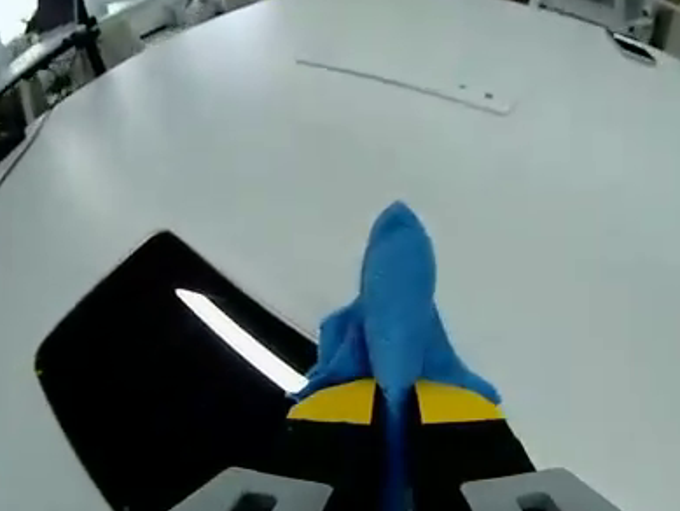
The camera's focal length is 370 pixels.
What's the difference between how far point column 516, row 195 is and how far point column 612, row 427 is from the camera? (in inches) Return JSON. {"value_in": 4.5}
What's the difference between how far point column 152, row 41 is and how far point column 464, row 427 is from the camera? (in inches) Return JSON. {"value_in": 134.4}
What's the difference between how far point column 570, row 14 is and how far point column 677, row 189 is from the camera? (in inches) Return JSON. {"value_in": 34.7}
How far is point column 677, row 189 from point column 464, row 427? (in inches) Return JSON. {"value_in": 13.7}
What's the range from the camera to point column 90, row 37? (in inches) Return JSON. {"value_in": 26.9}
